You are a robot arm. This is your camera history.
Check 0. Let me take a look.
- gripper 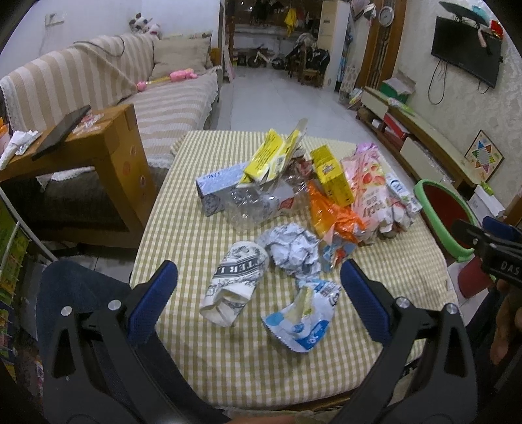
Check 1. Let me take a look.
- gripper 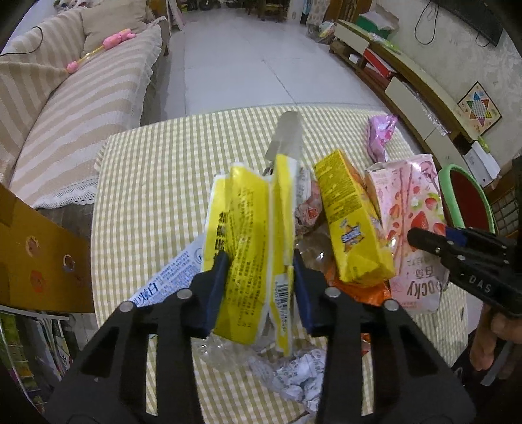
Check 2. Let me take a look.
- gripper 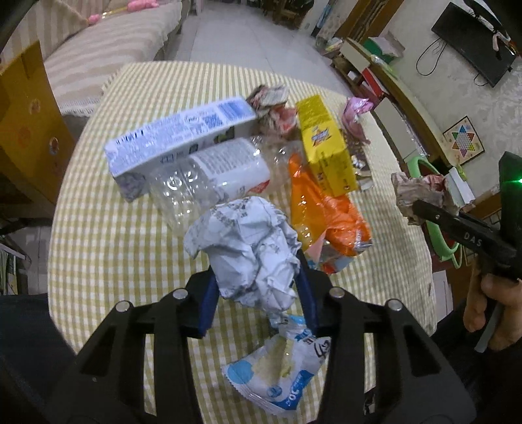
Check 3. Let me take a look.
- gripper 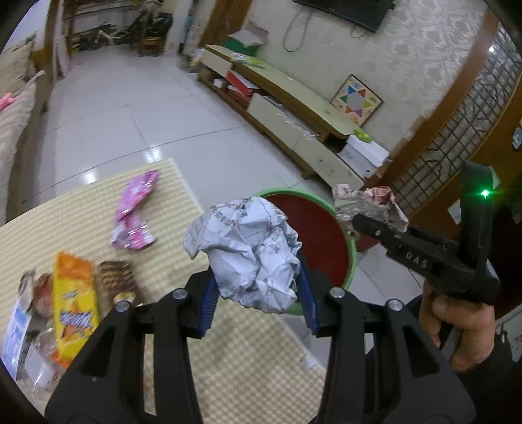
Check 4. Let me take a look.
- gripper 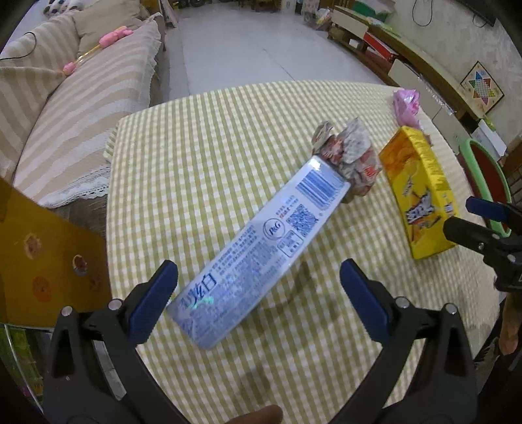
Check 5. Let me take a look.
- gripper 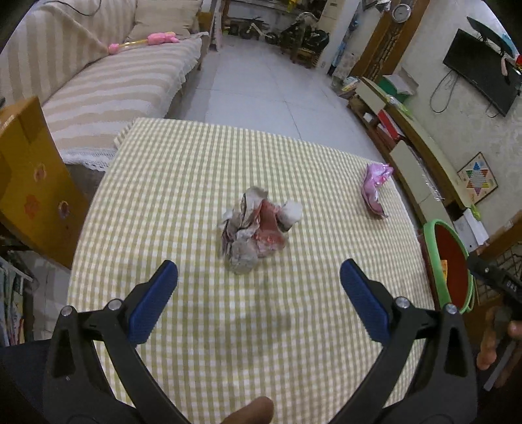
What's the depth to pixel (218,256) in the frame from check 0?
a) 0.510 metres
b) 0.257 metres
b

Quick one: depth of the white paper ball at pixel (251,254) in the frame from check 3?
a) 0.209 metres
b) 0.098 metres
b

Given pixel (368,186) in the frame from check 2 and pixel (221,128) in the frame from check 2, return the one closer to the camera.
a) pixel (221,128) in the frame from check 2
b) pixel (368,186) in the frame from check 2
a

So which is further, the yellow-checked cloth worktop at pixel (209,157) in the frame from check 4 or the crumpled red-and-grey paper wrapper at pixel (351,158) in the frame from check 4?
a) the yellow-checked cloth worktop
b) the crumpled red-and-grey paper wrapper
a

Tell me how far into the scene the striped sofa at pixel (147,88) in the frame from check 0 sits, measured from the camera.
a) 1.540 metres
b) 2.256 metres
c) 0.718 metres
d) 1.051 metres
d

